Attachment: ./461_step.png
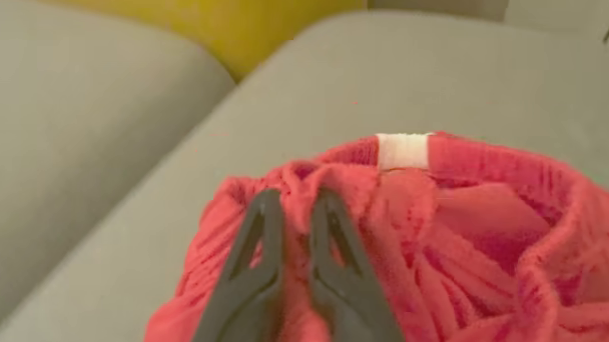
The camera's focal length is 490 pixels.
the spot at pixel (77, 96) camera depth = 550 millimetres
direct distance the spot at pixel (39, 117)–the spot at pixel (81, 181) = 111 millimetres
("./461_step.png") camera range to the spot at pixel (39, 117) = 526 millimetres
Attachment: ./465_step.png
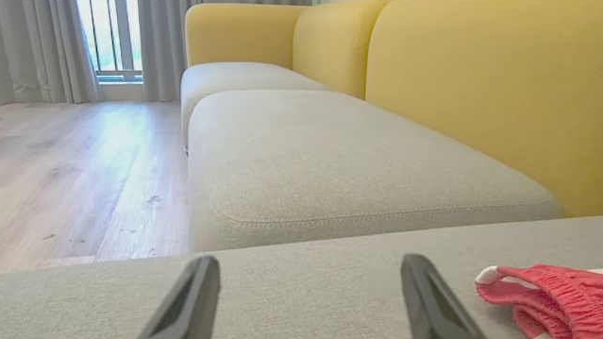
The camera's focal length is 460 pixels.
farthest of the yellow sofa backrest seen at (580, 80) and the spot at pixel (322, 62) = The spot at pixel (322, 62)
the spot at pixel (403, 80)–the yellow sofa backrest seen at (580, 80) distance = 670 millimetres
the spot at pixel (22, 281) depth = 363 millimetres
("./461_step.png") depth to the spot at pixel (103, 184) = 482 millimetres
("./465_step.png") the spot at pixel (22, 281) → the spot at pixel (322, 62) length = 1914 millimetres
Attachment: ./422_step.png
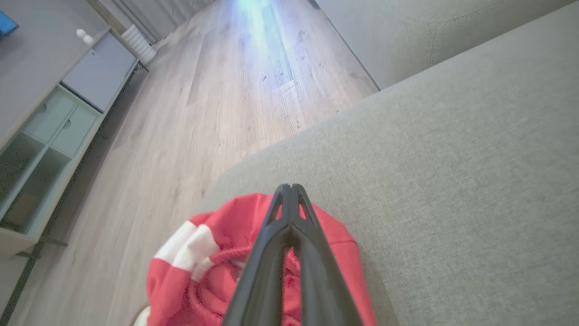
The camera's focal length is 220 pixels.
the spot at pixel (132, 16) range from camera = 2744 millimetres
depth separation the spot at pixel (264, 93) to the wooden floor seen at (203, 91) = 336 millimetres
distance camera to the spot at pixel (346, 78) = 901 millimetres
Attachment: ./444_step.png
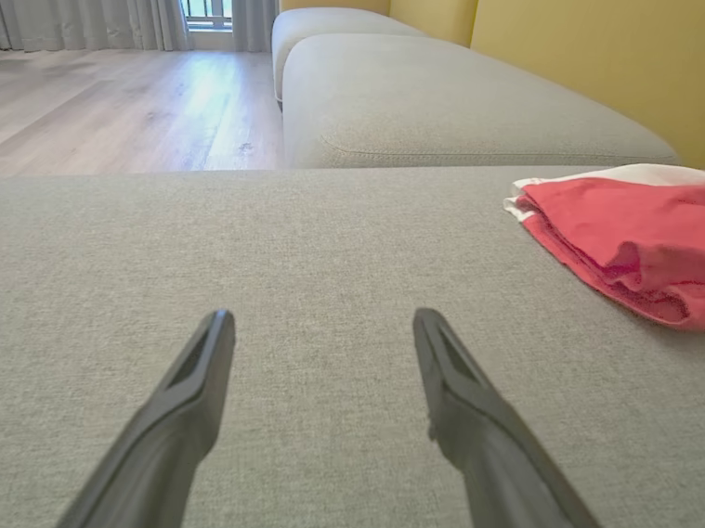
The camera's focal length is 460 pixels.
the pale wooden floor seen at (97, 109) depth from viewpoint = 1900 millimetres
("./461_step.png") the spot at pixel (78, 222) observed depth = 456 millimetres
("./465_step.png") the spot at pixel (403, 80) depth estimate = 1381 millimetres
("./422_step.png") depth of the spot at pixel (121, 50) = 2043 millimetres
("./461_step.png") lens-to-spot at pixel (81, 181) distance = 476 millimetres
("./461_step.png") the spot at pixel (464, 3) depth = 775 millimetres
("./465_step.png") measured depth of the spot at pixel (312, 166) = 712 millimetres
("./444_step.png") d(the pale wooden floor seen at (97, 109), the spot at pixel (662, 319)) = 2202 millimetres
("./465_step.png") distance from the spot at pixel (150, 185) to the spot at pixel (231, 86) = 478 millimetres
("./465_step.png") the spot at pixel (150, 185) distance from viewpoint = 1747 millimetres
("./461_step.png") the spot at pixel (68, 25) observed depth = 667 millimetres
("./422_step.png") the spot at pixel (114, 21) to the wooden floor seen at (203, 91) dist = 1892 millimetres
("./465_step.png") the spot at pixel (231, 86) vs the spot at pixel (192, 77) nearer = The spot at pixel (231, 86)
